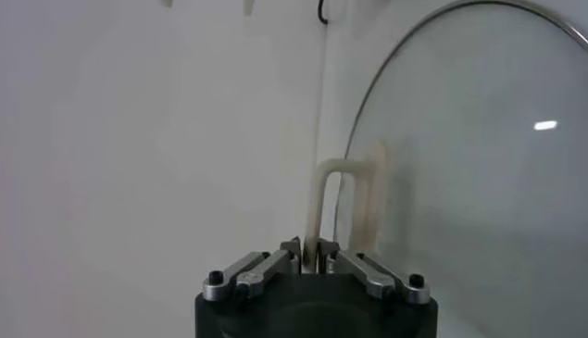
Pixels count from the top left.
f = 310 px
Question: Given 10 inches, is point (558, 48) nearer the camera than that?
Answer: yes

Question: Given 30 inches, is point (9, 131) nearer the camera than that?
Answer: yes

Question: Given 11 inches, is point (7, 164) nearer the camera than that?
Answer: no

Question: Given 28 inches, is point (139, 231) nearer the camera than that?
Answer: yes

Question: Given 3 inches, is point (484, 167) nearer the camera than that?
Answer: no

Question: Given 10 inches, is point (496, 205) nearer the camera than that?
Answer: yes

